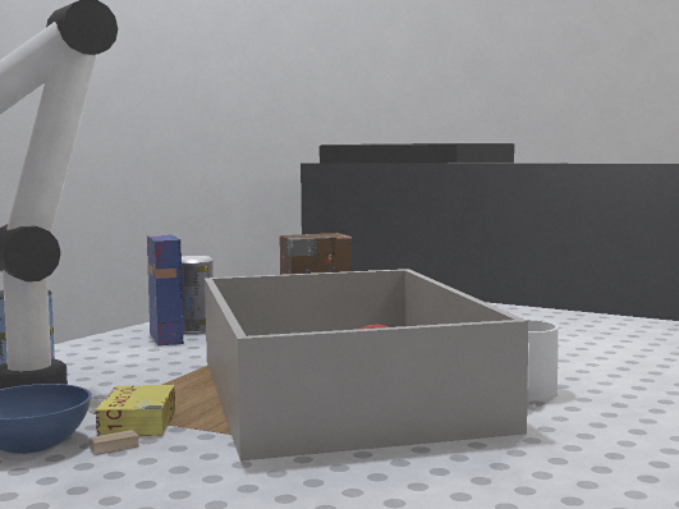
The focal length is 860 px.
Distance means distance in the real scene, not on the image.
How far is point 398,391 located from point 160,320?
56.5 cm

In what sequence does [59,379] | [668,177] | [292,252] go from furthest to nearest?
[668,177] → [292,252] → [59,379]

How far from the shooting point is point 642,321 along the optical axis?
1.46 metres

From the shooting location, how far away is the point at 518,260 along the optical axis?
1611 millimetres

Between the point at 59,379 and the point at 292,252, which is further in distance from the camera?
the point at 292,252

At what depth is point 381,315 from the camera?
126.1cm

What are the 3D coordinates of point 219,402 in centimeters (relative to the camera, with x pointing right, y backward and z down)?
(-14.3, -102.3, 17.5)

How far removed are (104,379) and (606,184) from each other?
2.986ft

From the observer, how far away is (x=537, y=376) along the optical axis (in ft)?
3.33

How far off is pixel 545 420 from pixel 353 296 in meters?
0.39

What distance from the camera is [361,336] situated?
84.6 centimetres

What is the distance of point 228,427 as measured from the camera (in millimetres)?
930

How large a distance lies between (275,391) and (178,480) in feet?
0.40

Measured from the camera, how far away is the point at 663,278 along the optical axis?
146.9 cm

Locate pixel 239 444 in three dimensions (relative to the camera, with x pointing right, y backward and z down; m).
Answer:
(-0.096, -0.831, 0.183)

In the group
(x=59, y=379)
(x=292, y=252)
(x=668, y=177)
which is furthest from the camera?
(x=668, y=177)

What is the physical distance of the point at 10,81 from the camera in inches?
40.06

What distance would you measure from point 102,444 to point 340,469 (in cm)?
24.1

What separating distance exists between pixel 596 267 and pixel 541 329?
508 mm

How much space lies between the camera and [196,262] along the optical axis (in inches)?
54.44

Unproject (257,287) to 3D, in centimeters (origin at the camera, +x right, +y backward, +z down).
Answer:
(-11.6, -121.3, 4.6)
